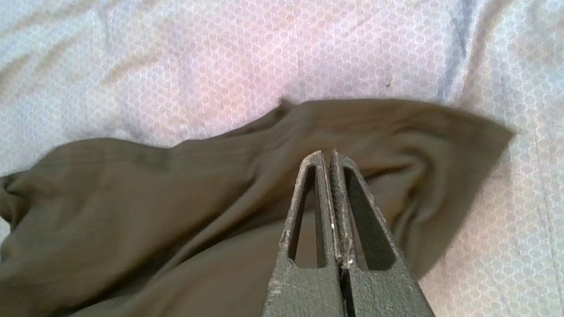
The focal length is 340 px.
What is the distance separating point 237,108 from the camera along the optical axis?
316 millimetres

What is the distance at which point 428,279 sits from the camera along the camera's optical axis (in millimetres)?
275

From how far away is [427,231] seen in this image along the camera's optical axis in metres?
0.236

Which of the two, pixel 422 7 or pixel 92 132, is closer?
pixel 422 7

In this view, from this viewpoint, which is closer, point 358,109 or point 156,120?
point 358,109

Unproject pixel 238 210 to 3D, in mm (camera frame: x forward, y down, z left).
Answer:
(266, 41, 34)

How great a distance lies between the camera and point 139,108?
34.0cm

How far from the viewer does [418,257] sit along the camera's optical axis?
9.39 inches

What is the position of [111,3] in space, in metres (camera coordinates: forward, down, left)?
(0.344, -0.155, 0.170)

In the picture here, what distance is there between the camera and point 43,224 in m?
0.302

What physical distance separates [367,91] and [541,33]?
0.137 metres

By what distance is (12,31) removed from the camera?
37.1 cm

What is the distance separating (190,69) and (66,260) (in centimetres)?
19.9

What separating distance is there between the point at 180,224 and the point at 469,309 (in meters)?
0.249

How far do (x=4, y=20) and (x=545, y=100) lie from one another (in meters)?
0.523

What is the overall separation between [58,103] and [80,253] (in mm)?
170

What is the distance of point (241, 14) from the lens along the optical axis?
1.024 feet

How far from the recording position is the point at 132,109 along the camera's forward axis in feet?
1.122

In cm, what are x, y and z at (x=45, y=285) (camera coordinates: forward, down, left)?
(29.2, 10.8, 20.1)

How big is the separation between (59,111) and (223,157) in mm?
211

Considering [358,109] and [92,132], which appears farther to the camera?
[92,132]
